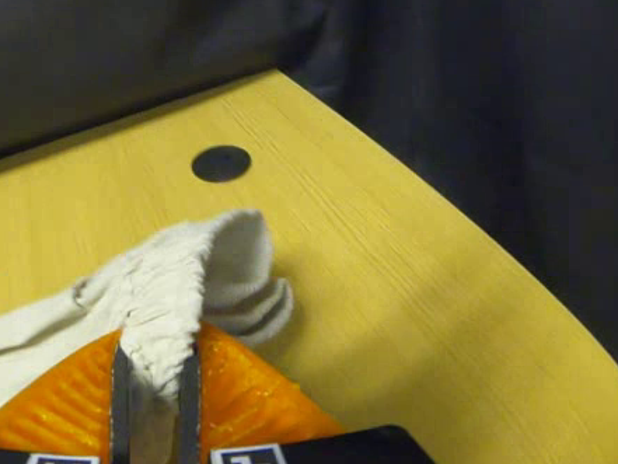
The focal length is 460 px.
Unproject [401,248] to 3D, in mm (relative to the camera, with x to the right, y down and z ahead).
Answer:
(71, 16, 336)

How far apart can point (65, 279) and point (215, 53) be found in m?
0.32

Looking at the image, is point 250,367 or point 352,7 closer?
point 250,367

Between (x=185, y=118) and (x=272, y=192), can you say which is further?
(x=185, y=118)

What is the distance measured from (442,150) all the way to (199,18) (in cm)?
44.5

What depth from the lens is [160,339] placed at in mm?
128

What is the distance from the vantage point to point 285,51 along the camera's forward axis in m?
0.52

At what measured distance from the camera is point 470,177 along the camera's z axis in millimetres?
692

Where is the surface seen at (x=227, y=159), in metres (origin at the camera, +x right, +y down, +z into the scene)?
(-0.075, -0.077, 0.407)

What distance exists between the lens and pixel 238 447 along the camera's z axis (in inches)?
3.41

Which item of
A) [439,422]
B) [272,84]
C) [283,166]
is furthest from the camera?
[272,84]

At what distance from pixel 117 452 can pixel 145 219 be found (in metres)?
0.29

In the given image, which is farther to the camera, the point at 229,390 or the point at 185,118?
the point at 185,118

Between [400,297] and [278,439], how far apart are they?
0.736 feet

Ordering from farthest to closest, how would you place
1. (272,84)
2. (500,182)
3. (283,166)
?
1. (500,182)
2. (272,84)
3. (283,166)

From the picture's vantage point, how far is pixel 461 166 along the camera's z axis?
0.69 m

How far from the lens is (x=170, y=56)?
16.59 inches

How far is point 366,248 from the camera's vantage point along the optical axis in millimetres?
335

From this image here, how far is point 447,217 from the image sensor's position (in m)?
0.36

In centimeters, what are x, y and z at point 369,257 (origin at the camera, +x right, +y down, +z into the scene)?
(4.5, 2.2, 33.0)

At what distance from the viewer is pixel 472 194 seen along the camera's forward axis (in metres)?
0.70

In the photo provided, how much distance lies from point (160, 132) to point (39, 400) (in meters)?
0.40

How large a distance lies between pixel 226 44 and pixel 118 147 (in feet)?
0.60
